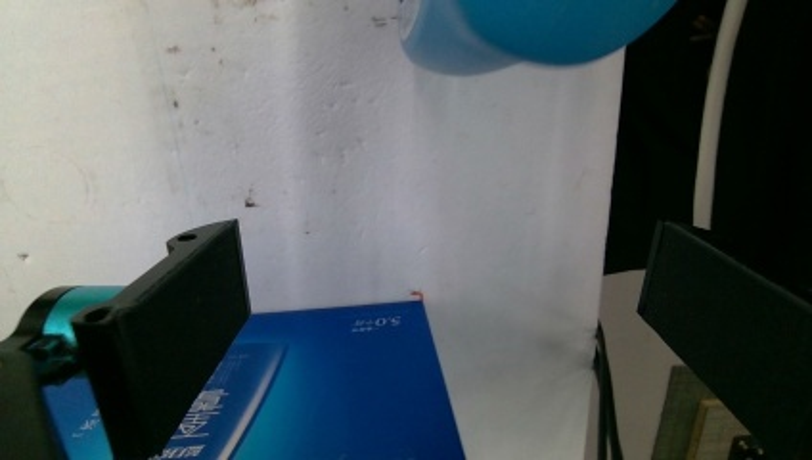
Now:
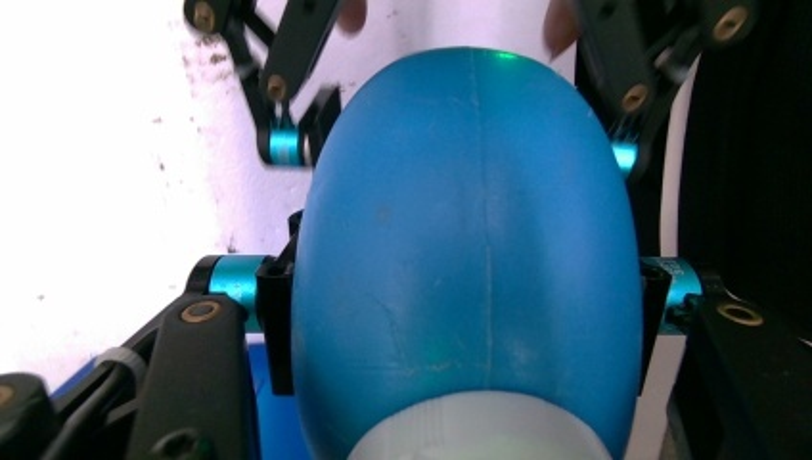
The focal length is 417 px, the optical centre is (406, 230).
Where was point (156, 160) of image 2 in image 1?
[169, 94]
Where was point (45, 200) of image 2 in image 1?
[34, 139]
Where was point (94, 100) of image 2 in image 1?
[101, 22]
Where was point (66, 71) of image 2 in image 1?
out of view
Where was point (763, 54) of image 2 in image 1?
out of view
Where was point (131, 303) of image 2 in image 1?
[130, 265]
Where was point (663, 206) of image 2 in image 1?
[700, 173]
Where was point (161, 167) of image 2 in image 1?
[175, 104]
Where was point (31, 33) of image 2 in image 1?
out of view
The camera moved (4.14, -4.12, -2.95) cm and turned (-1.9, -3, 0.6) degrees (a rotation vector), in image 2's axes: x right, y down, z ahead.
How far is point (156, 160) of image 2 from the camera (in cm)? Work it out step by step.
In image 1: (169, 94)
Lens distortion: small
With the camera's turn undone = (169, 94) rotated by (1.9, 3, -0.6) degrees = (193, 85)
Shift in y = 85 - 160 = -75 px
Pixels from centre = 85 - 230 = -145 px
Depth = (focal length * move down - pixels from centre * move ahead) / shift = (417 * (-4.12) - (-145) * (-2.95)) / (-75) = (-1718.04 - 427.75) / (-75) = -2145.79 / (-75) = 28.6 cm
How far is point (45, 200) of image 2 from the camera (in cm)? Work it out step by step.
In image 1: (34, 139)
Lens distortion: small
With the camera's turn undone = (34, 139) rotated by (1.9, 3, -0.6) degrees = (68, 132)
Shift in y = 132 - 200 = -68 px
Pixels from centre = 132 - 230 = -98 px
Depth = (focal length * move down - pixels from centre * move ahead) / shift = (417 * (-4.12) - (-98) * (-2.95)) / (-68) = (-1718.04 - 289.1) / (-68) = -2007.14 / (-68) = 29.5 cm
